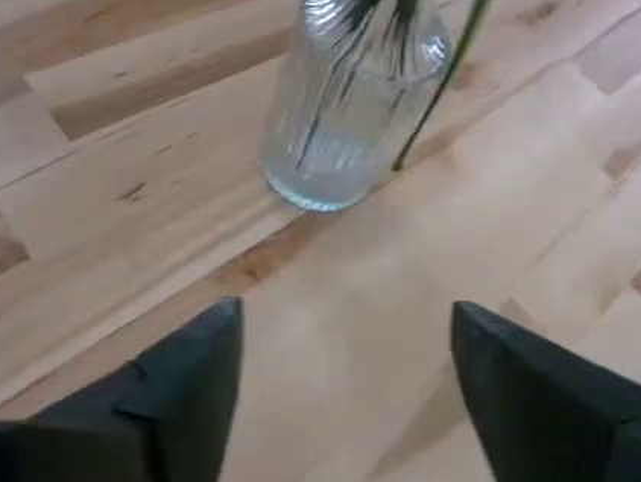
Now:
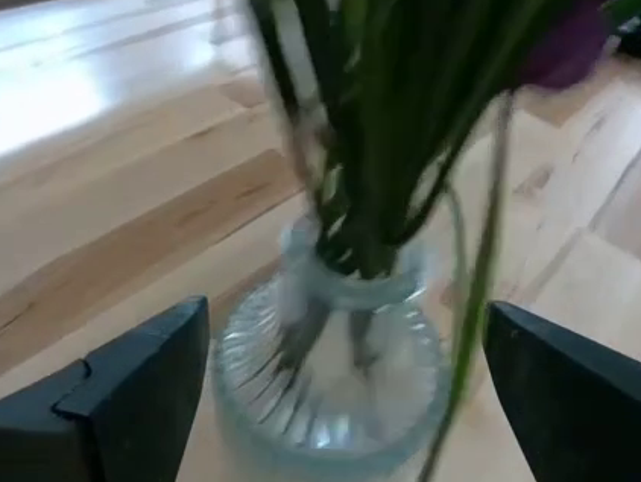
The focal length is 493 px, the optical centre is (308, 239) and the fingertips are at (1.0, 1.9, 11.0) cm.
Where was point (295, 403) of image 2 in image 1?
[359, 44]
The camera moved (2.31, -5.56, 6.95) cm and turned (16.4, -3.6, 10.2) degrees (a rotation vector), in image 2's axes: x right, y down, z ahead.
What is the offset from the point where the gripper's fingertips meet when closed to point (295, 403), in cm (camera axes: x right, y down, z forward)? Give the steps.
Same point in image 1: (359, 44)
Lens distortion: small
Without the rotation = (359, 44) rotated by (-16.4, 3.6, -10.2) degrees = (365, 185)
Parallax in y = 185 - 403 = -218 px
Pixels from centre = 185 - 239 = -54 px
Depth = (focal length · move down - pixels from centre · move ahead) / parallax = (493 · (-5.56) - (-54) · 6.95) / (-218) = (-2741.08 - (-375.3)) / (-218) = -2365.78 / (-218) = 10.9 cm
Right of the camera = (x - centre x) · depth / focal length = (295 - 308) · 10.9 / 493 = -0.3 cm
Down from the camera = (y - centre y) · depth / focal length = (403 - 239) · 10.9 / 493 = 3.6 cm
Offset = (right, down, depth) - fingertips = (-0.3, 3.6, 10.9) - (1.0, 1.9, 11.0) = (-1.3, 1.7, -0.1) cm
Between the fingers? maybe
